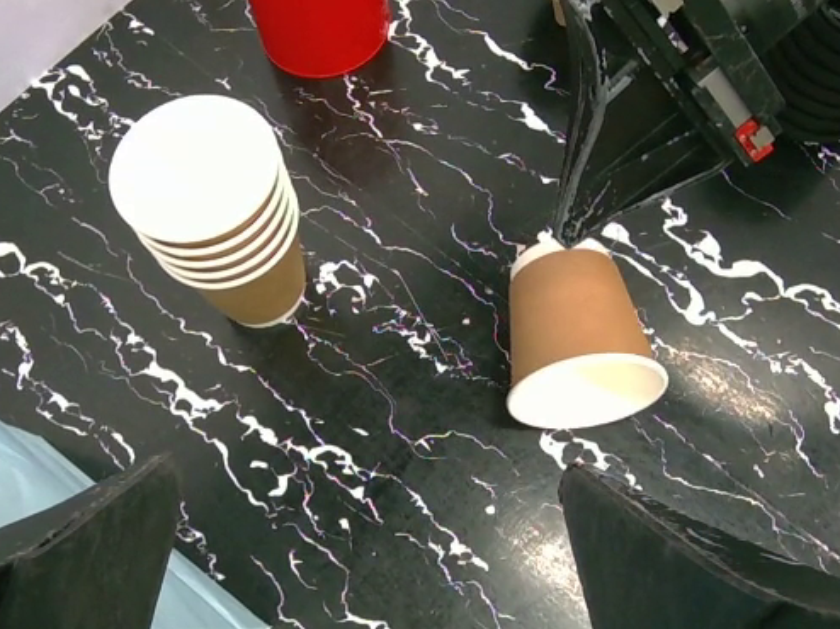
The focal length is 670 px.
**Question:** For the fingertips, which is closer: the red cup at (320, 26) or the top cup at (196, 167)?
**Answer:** the top cup

